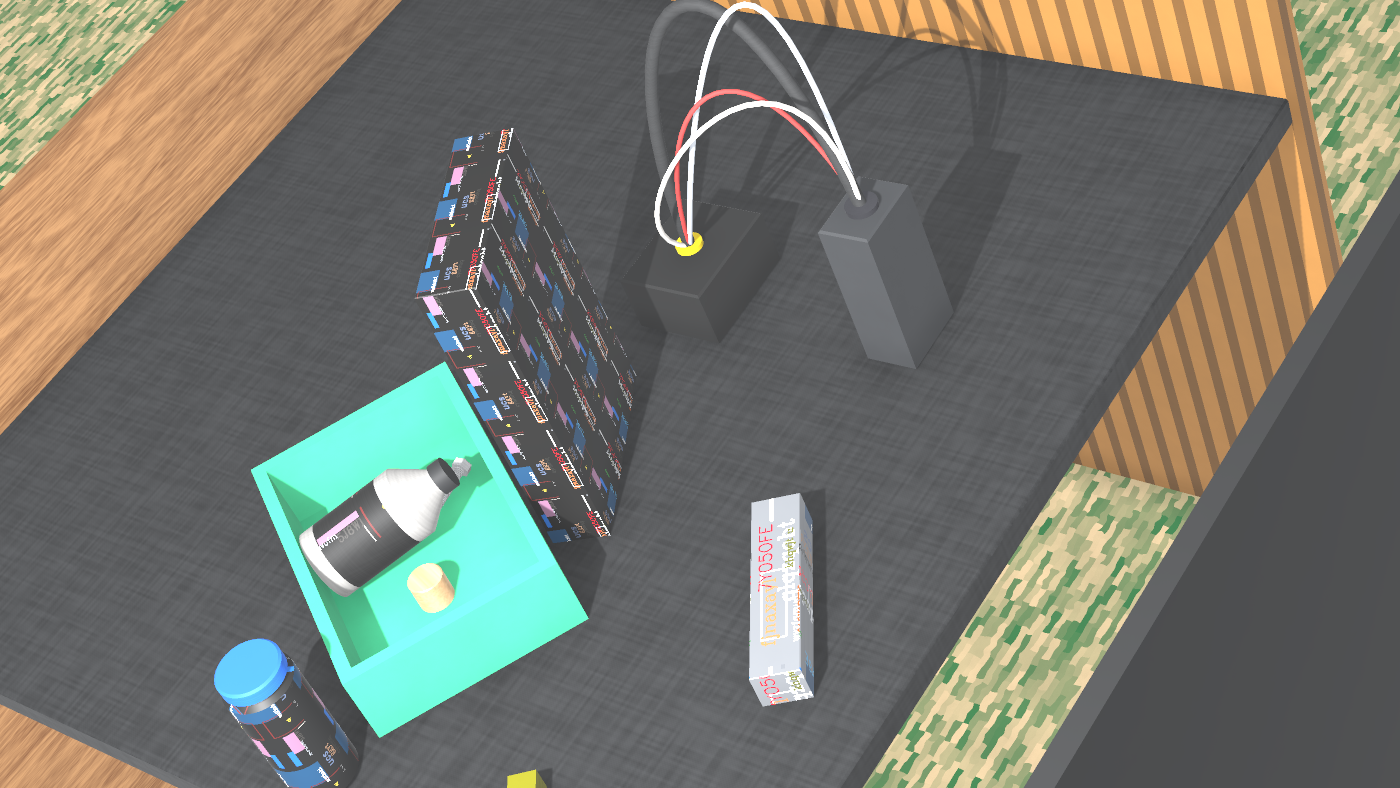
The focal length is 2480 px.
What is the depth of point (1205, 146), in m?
2.232
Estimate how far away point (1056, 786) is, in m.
1.679
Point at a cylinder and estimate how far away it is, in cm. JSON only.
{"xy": [431, 587], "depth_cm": 212.0}
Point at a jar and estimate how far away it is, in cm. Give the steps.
Position in the image: (285, 717)
Edges: (254, 743), (317, 697)
Size in the image = sqrt((317 - 254)^2 + (743 - 697)^2) = 78 px
Actual size ≈ 6.1 cm
Distance = focal length * actual size / size in the image = 2480 * 6.1 / 78 = 193.9 cm
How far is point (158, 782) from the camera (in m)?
2.799
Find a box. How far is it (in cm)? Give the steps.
Position in the image: (781, 600)
Edges: (750, 599), (812, 599)
Size in the image = 812 - 750 = 62 px
Actual size ≈ 5.0 cm
Distance = focal length * actual size / size in the image = 2480 * 5.0 / 62 = 200.0 cm
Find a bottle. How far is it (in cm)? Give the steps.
Position in the image: (377, 525)
Edges: (315, 571), (452, 469)
Size in the image = sqrt((452 - 315)^2 + (571 - 469)^2) = 171 px
Actual size ≈ 14.8 cm
Distance = focal length * actual size / size in the image = 2480 * 14.8 / 171 = 214.6 cm
